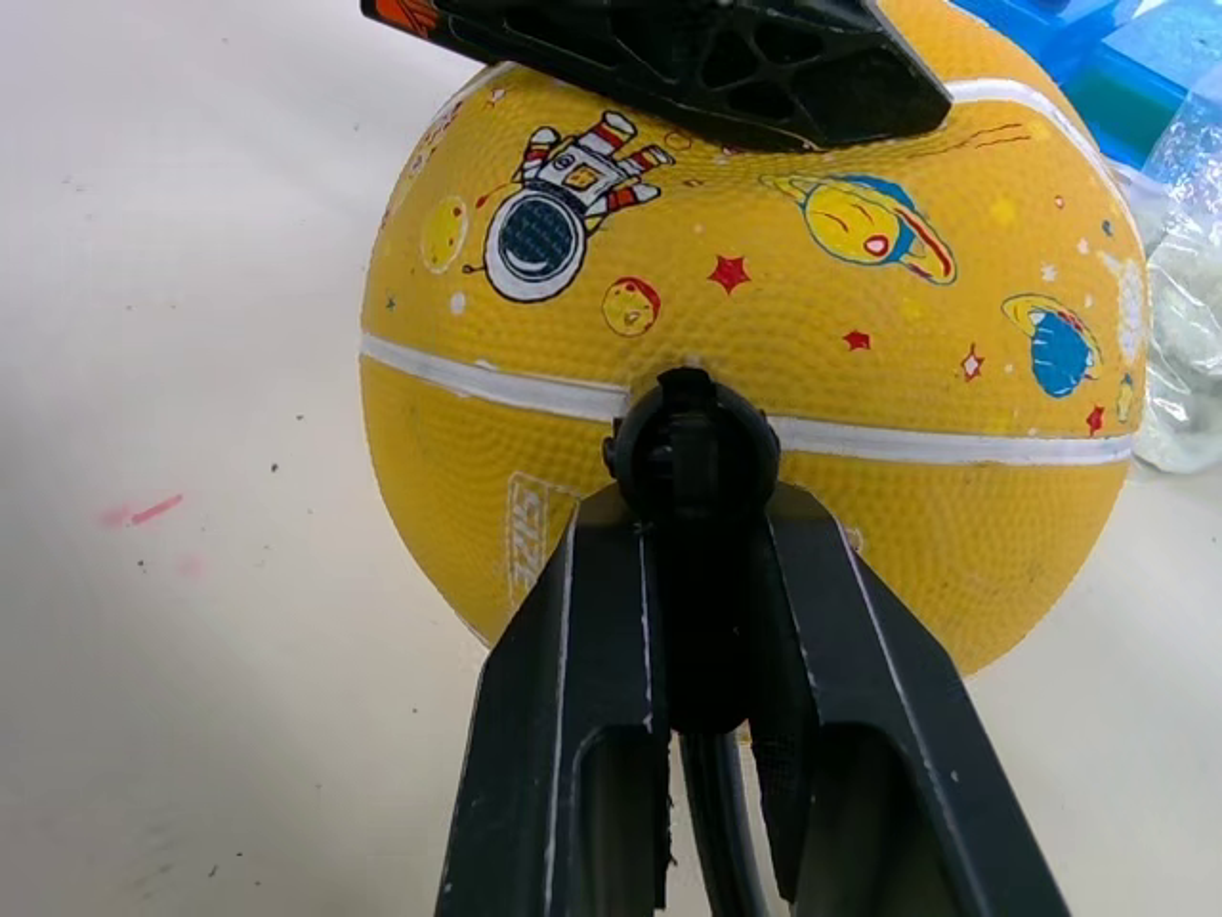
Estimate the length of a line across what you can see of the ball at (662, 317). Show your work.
Real size: about 13.1 cm
Endpoints: (366, 298), (1145, 348)
Size in pixels = sqrt((1145 - 366)^2 + (348 - 298)^2) = 781 px
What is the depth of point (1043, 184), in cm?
11.0
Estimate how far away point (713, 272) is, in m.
0.099
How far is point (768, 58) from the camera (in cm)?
10.0
